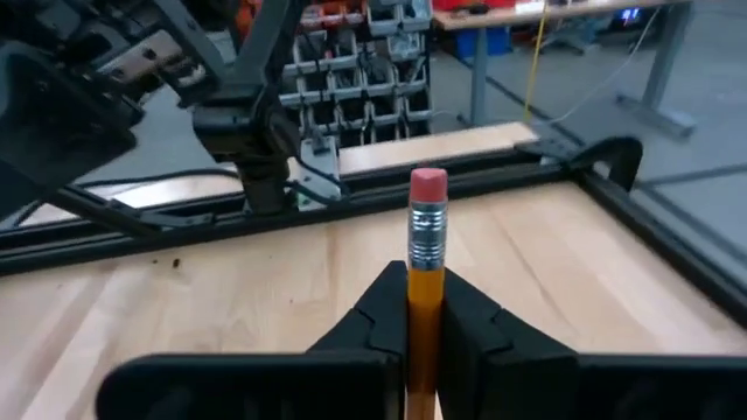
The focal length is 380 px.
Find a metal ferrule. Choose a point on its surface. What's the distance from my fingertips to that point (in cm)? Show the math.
Where the fingertips would meet: at (411, 276), depth ≈ 10.9 cm
Metal ferrule: at (426, 244), depth ≈ 7.6 cm
Forward = object depth - fingertip depth = 7.6 - 10.9 = -3.3 cm
Right of the fingertips ≈ 0.0 cm
Down from the fingertips ≈ -1.2 cm
Total distance = √(forward² + right² + down²) = √((-3.3)² + 0.0² + (-1.2)²) = 3.5 cm
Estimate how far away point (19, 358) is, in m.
0.323
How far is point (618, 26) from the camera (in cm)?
356.7
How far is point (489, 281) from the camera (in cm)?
33.9
